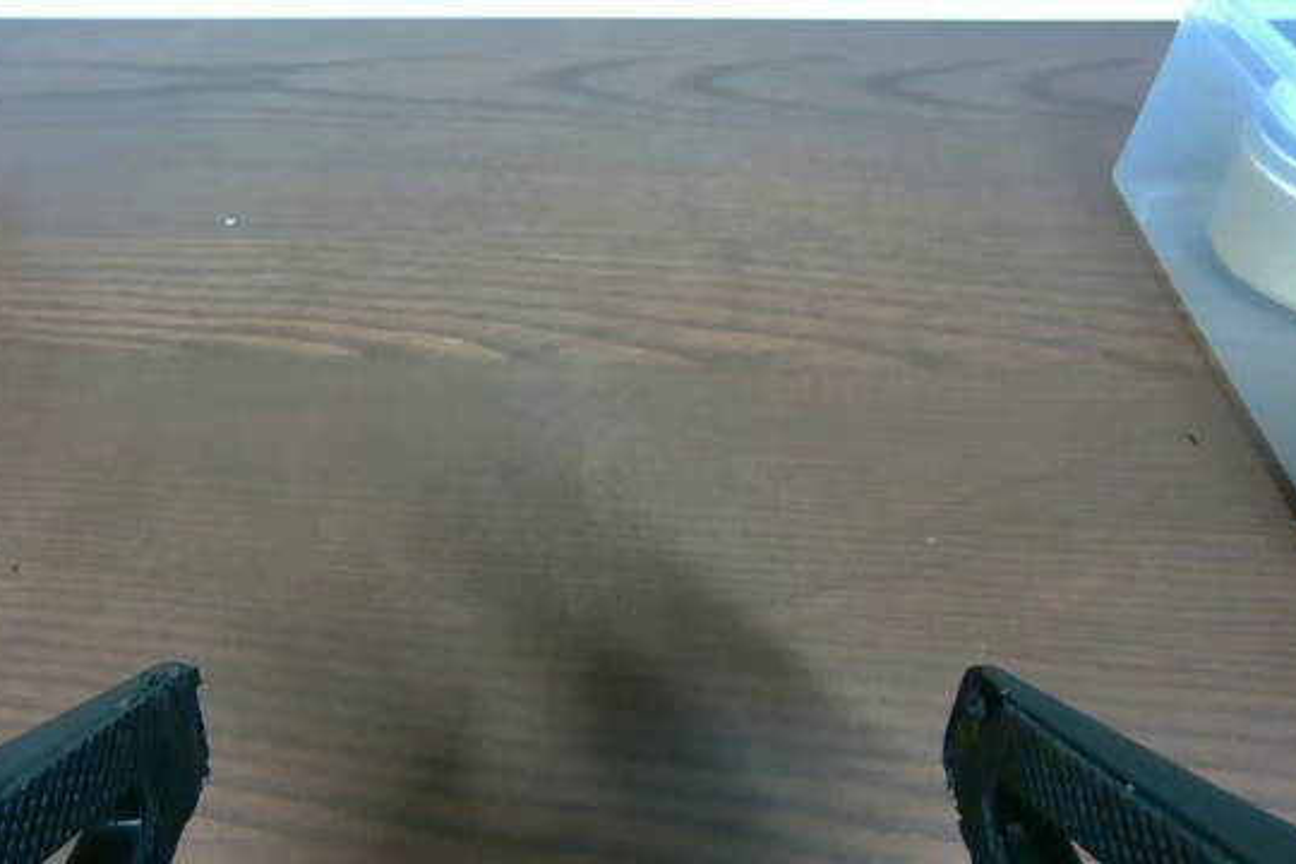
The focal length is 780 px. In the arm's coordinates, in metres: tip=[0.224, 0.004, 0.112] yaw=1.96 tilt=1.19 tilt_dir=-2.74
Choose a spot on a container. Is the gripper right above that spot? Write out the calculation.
Container: pixel (1222, 159)
Going straight down, the gripper lands: below the image
Offset right in the image ≈ 0.276 m
Offset up in the image ≈ 0.268 m
Image right, in the arm's axes = (cos(yaw), sin(yaw)) = (cos(1.96), sin(1.96)) = (-0.379, 0.925)
Image up, in the arm's axes = (-sin(yaw), cos(yaw)) = (-0.925, -0.379)
Move = offset right · image right + offset up · image up = 0.276 · (-0.379, 0.925) + 0.268 · (-0.925, -0.379) = (-0.353, 0.154) m
Goal = tip + move = (0.224, 0.004) + (-0.353, 0.154) = (-0.129, 0.158) m
Length of the move = √((-0.353)² + 0.154²) = 0.385 m
Lined up (within 0.02 m)? 0.385 ≥ 0.02, so no
